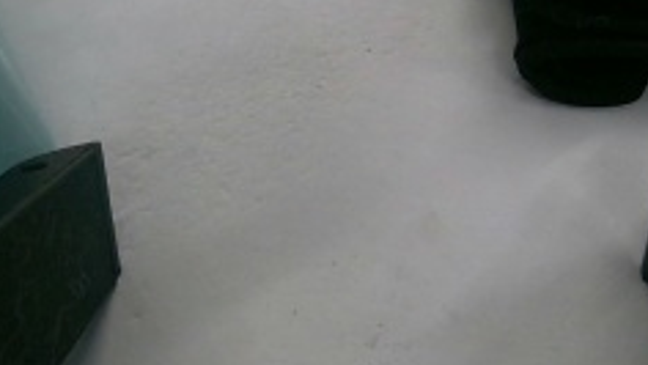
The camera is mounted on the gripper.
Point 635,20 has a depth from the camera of 3.9 in.
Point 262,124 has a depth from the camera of 4.4 in.
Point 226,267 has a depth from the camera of 3.9 in.
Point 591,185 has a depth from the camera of 4.2 in.
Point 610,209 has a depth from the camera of 4.1 in.
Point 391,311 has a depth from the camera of 3.8 in.
